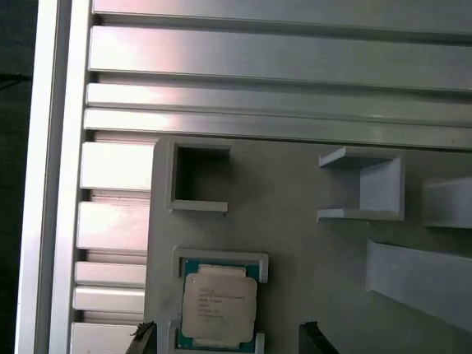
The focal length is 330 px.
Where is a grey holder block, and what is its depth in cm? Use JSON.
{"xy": [376, 191], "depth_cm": 19.1}
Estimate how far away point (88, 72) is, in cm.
22.1
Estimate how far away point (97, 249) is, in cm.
21.6
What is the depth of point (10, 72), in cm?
108.6
